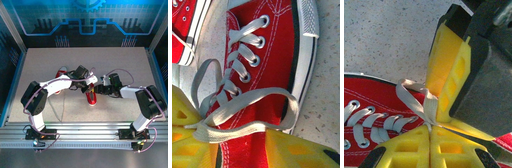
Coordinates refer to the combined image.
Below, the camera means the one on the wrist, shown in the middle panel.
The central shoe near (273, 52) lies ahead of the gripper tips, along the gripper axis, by 36 mm.
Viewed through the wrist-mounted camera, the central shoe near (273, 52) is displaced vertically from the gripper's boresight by 48 mm up.
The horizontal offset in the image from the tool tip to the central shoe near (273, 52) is 25 mm right.
